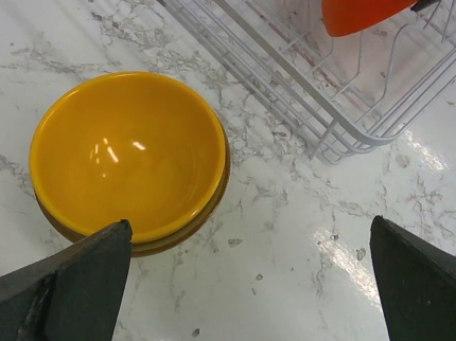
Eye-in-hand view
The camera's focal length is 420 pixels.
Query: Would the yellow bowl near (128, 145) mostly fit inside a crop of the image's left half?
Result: Yes.
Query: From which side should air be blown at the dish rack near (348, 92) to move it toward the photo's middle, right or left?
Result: Right.
